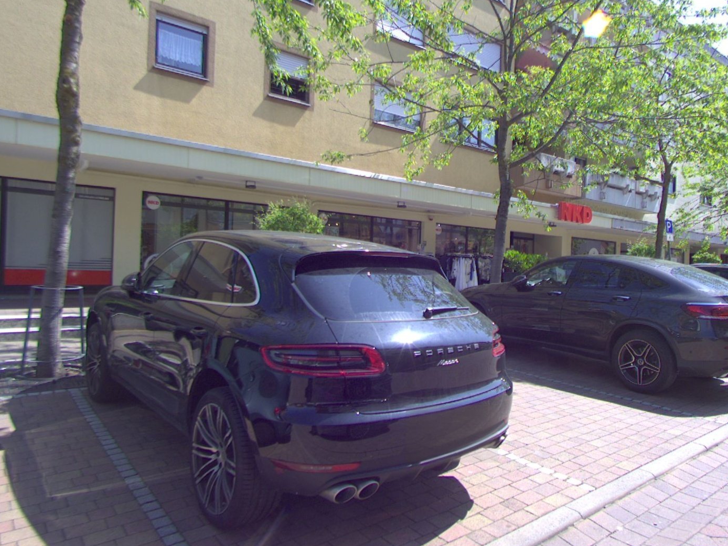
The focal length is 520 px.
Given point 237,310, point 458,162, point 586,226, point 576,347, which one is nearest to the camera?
point 237,310

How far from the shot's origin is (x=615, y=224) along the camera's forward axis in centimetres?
1989

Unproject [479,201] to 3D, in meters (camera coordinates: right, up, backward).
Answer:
(3.46, 2.05, -15.33)

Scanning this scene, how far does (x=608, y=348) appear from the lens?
6.41 meters

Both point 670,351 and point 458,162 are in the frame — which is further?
point 458,162

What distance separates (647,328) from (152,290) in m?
5.41

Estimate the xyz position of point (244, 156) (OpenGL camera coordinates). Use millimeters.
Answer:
(-2503, 2377, -11148)

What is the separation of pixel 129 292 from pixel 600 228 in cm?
2123

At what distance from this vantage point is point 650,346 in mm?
6059

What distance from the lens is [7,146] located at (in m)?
9.46

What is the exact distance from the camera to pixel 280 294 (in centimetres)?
295

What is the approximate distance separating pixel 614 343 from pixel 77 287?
253 inches

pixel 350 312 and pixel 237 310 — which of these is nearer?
pixel 237 310

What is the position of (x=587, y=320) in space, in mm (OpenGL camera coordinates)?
(2919, -593, -6593)

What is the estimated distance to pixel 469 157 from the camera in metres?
18.0

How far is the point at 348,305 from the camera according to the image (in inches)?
138

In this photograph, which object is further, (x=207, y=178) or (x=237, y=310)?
(x=207, y=178)

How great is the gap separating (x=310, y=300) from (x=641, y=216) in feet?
87.5

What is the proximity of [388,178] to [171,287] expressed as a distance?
379 inches

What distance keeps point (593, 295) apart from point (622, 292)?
37 centimetres

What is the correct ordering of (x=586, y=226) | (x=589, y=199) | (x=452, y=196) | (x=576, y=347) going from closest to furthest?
(x=576, y=347) < (x=452, y=196) < (x=586, y=226) < (x=589, y=199)

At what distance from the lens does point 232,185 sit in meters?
13.2

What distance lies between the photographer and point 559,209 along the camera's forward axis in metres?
17.6
